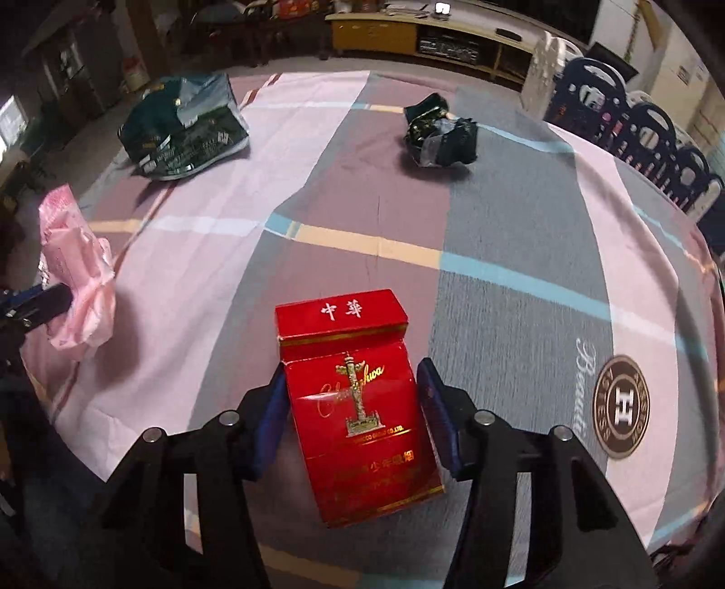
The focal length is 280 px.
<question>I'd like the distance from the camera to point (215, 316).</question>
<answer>The camera is 15.7 cm from point (215, 316).</answer>
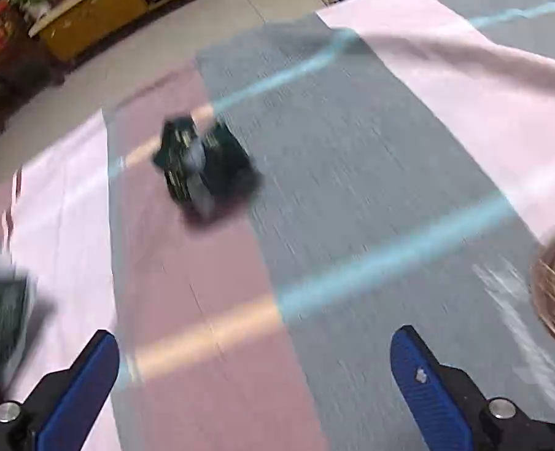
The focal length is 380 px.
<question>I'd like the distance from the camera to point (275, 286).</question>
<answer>The camera is 22.0 cm from point (275, 286).</answer>
